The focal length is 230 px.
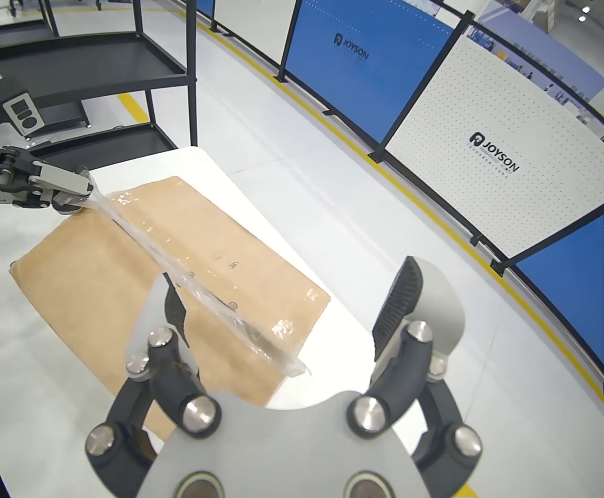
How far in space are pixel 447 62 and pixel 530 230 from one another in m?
1.330

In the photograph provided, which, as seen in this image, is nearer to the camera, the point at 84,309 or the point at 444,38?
the point at 84,309

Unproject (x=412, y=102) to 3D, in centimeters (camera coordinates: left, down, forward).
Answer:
(-91.3, -114.9, 164.0)

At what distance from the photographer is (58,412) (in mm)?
300

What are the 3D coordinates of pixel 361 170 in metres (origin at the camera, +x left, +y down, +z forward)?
(-0.544, -0.647, 1.791)

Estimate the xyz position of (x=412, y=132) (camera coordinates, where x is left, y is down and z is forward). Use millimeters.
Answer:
(-945, -954, 1729)

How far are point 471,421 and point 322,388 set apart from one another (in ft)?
4.066

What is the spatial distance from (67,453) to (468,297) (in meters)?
1.923

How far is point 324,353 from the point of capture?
1.452 ft

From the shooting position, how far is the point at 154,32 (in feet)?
7.420

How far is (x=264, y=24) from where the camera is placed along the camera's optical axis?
211.6cm

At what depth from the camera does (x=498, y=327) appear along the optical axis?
1.455m

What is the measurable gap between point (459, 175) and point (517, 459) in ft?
5.788

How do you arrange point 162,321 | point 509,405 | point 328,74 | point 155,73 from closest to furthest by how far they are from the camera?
point 162,321, point 155,73, point 509,405, point 328,74

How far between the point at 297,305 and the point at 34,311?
422 millimetres

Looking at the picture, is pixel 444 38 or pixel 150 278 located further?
pixel 444 38

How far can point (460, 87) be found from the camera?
142.8 cm

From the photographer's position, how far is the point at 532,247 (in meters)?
1.576

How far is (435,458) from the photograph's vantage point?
64 millimetres

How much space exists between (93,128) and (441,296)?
1989 mm

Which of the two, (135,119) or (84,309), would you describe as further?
(135,119)

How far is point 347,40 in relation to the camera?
1.716 m

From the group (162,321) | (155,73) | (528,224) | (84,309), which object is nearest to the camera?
(162,321)
